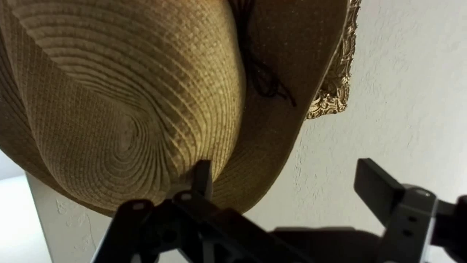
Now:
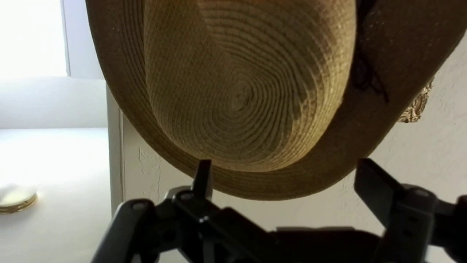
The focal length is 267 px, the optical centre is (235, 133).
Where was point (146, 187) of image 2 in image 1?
[77, 240]
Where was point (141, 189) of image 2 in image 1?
[71, 244]
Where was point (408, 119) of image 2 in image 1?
[335, 110]
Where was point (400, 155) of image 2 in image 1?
[344, 142]
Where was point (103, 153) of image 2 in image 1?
hidden
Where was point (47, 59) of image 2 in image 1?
out of view
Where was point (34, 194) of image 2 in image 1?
out of view
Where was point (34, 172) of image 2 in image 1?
out of view
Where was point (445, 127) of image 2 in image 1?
[378, 107]
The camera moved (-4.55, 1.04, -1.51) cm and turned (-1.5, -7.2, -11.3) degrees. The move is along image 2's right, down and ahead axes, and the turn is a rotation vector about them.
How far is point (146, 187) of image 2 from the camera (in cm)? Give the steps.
Same point in image 1: (77, 240)
Lens distortion: small
With the camera's turn undone = (77, 240) rotated by (1.5, 7.2, 11.3) degrees = (105, 198)
Parallax in x = 105 - 146 = -41 px
Pixels from centre = 105 - 235 = -130 px
Depth = (focal length * move right - pixels from centre * move ahead) / parallax = (267 * (-4.55) - (-130) * (-1.51)) / (-41) = (-1214.85 - 196.3) / (-41) = -1411.15 / (-41) = 34.4 cm
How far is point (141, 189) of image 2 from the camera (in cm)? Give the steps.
Same point in image 1: (71, 244)
Lens distortion: small
With the camera's turn undone = (71, 244) rotated by (1.5, 7.2, 11.3) degrees = (99, 200)
Parallax in x = 99 - 141 = -42 px
Pixels from centre = 99 - 235 = -136 px
Depth = (focal length * move right - pixels from centre * move ahead) / parallax = (267 * (-4.55) - (-136) * (-1.51)) / (-42) = (-1214.85 - 205.36) / (-42) = -1420.21 / (-42) = 33.8 cm
